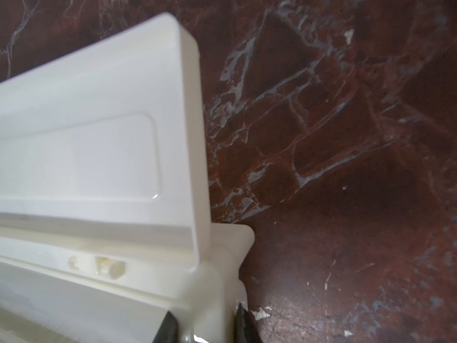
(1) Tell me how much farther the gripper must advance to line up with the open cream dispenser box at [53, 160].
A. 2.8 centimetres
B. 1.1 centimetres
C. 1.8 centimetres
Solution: A.
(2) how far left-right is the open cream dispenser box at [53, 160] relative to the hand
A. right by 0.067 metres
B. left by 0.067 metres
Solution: B.
